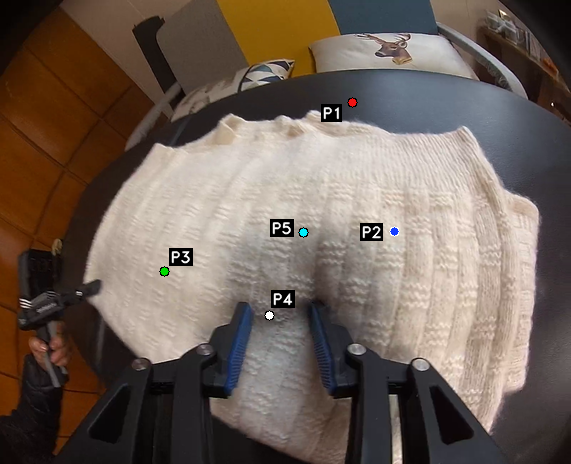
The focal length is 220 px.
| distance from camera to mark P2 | 0.112 metres. |
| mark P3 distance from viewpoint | 0.161 metres. |
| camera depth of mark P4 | 0.130 metres. |
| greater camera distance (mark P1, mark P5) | Mark P1. |
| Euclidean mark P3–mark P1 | 0.280 metres. |
